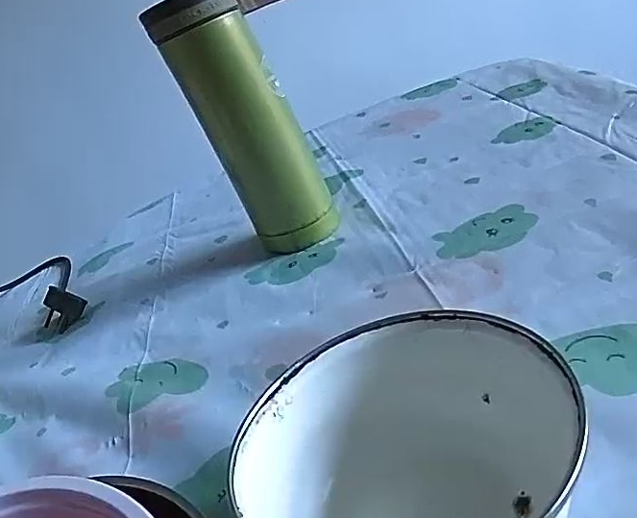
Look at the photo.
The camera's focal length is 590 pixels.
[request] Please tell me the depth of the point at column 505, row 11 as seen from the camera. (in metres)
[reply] 1.683 m.
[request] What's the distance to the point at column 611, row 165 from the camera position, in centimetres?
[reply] 35.8 cm.
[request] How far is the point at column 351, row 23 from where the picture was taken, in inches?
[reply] 65.5 in.
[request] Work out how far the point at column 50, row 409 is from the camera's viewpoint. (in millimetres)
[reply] 333 mm.
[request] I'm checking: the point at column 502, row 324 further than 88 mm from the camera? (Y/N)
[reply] Y.
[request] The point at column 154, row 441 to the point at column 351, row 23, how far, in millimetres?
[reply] 1618 mm.
